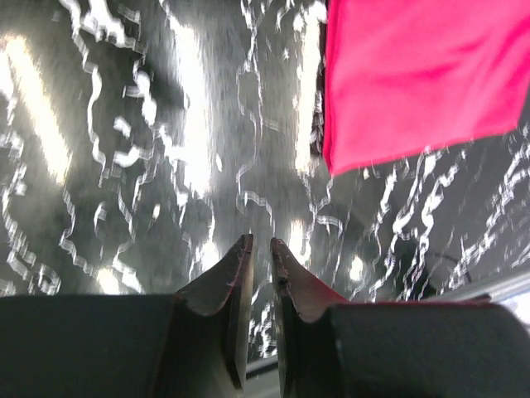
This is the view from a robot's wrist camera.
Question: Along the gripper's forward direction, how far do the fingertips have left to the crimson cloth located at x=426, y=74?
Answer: 149 mm

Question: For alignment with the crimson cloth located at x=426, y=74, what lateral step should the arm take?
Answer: 122 mm right

